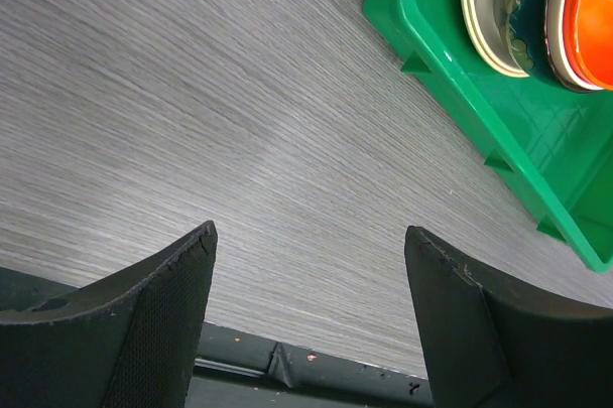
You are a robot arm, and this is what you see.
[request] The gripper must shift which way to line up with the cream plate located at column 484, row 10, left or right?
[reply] Right
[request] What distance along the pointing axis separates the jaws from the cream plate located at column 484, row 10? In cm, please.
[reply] 18.5cm
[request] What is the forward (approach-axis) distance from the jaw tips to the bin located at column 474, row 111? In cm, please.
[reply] 10.9cm
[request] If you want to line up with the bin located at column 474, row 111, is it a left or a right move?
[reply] Right
